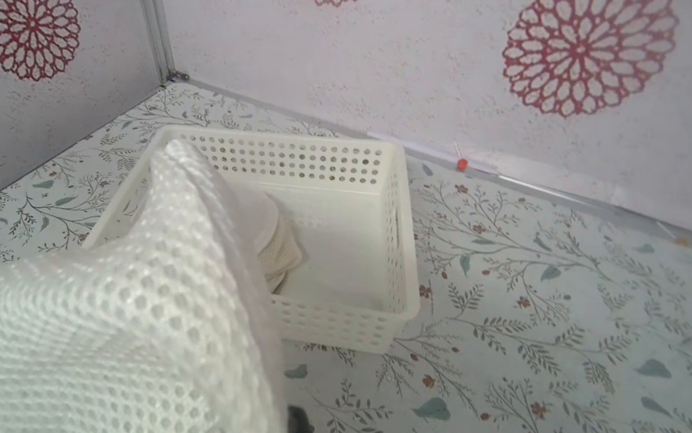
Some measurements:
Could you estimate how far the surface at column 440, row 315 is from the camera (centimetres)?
Around 44.3cm
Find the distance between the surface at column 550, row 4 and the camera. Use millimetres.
Around 504mm
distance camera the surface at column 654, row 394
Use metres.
Around 0.425m
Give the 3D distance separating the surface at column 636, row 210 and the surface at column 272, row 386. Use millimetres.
Around 615mm
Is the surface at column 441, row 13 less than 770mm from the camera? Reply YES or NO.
YES
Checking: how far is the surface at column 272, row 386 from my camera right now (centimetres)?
Around 7.9cm
